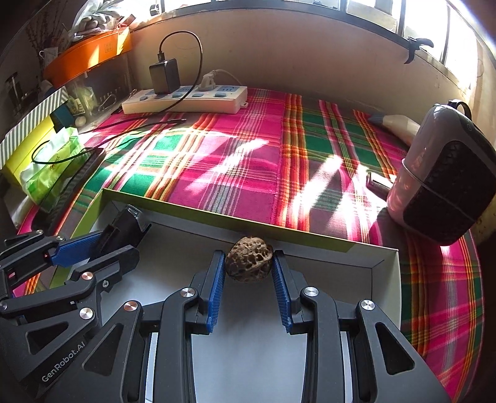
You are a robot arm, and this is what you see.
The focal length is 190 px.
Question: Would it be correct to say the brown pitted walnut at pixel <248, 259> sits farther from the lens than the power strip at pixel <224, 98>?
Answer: no

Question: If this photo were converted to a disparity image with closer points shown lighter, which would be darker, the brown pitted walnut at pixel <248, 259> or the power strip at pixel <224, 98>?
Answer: the power strip

